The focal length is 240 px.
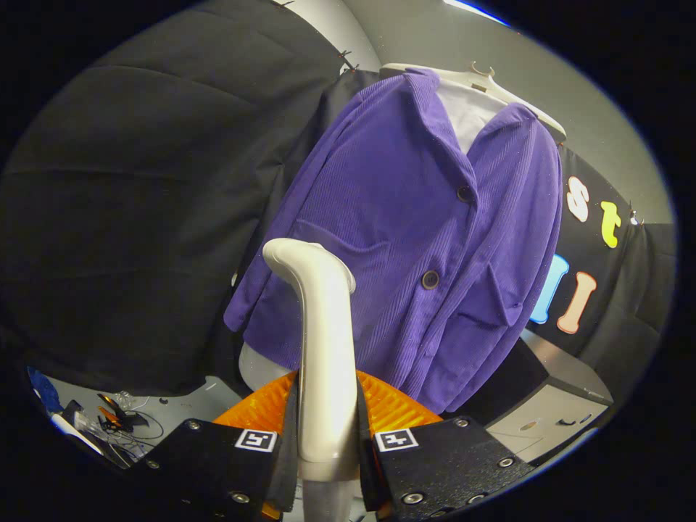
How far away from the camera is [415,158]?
0.257 m

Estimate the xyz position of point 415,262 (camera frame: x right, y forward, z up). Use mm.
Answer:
(73, 250, -2)

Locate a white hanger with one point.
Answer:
(486, 81)

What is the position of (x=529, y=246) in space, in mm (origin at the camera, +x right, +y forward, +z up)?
(230, 235, 24)

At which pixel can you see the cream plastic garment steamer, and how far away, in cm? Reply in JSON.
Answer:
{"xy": [323, 341], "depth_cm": 12.2}

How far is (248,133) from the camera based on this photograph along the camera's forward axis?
2.107ft

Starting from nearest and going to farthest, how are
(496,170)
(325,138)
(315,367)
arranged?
(315,367), (496,170), (325,138)

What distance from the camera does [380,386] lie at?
0.112m

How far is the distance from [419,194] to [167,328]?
0.924 metres

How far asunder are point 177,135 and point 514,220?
31.49 inches

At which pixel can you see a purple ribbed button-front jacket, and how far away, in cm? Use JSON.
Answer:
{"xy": [421, 239], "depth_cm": 26.0}

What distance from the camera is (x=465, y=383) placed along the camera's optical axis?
0.244 metres

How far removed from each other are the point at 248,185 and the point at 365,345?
2.329 ft

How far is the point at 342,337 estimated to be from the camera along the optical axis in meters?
0.126

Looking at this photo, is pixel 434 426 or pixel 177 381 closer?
pixel 434 426

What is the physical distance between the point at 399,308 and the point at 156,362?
0.999m

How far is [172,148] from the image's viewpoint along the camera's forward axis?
465 millimetres

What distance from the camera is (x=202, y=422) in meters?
0.056

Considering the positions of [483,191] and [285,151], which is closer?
[483,191]

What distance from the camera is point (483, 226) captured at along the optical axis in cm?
23.6
